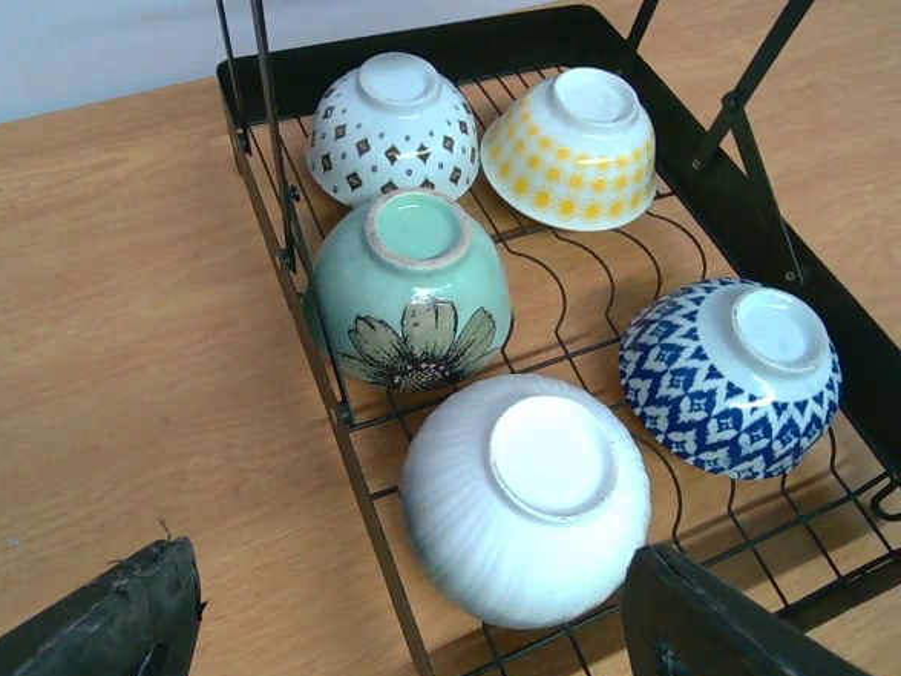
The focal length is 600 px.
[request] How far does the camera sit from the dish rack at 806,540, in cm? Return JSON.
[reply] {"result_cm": 32.3}
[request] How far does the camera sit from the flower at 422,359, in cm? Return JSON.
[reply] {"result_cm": 30.6}
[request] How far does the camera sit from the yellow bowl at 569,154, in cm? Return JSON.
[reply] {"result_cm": 36.2}
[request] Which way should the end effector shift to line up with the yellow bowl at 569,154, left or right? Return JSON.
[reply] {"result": "right"}
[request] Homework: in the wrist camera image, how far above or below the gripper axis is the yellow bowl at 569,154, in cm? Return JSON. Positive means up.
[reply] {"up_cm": 2.8}
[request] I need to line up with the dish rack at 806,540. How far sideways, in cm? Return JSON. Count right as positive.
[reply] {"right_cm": 21.5}
